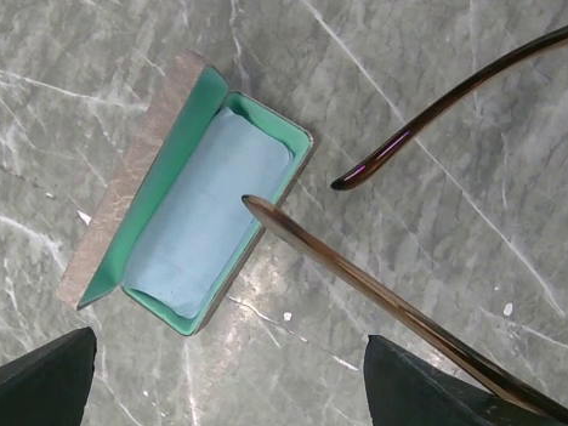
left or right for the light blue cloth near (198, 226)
left

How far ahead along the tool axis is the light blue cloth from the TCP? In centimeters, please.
15.9

